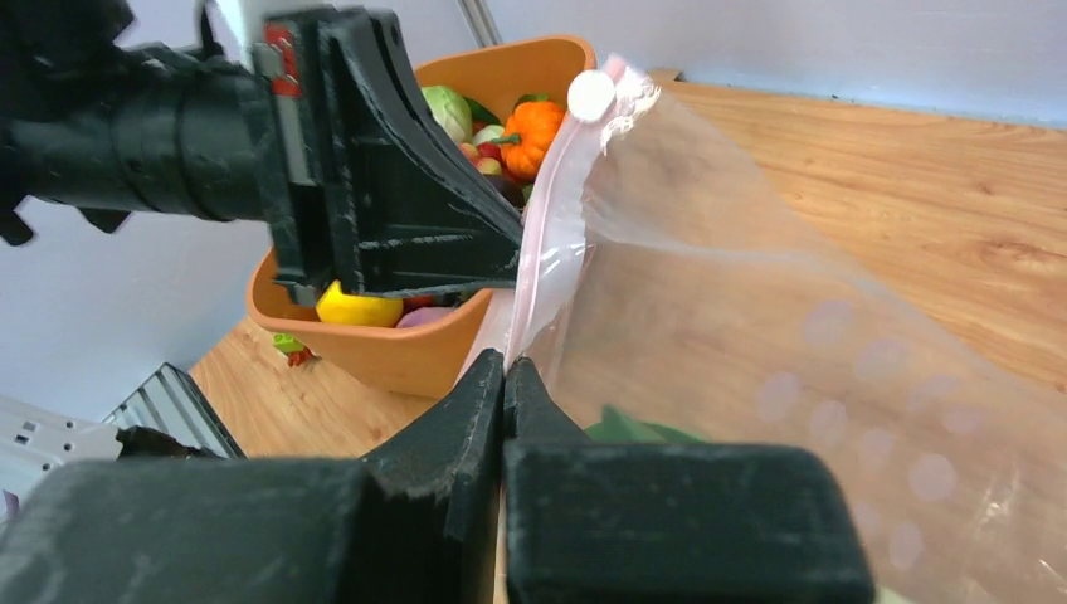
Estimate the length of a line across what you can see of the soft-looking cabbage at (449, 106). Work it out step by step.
Actual size ≈ 7.3 cm
Edges: (439, 85), (465, 141)
Apparent size = √((465 - 439)² + (141 - 85)²) = 62 px
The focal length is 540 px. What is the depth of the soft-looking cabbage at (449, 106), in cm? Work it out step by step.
Distance = focal length · actual size / apparent size = 540 · 7.3 / 62 = 63.6 cm
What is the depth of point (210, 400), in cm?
68.2
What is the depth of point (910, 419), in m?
0.257
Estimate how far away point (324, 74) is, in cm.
17.1
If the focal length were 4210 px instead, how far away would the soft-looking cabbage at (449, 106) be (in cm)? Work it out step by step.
Distance = focal length · actual size / apparent size = 4210 · 7.3 / 62 = 495.7 cm
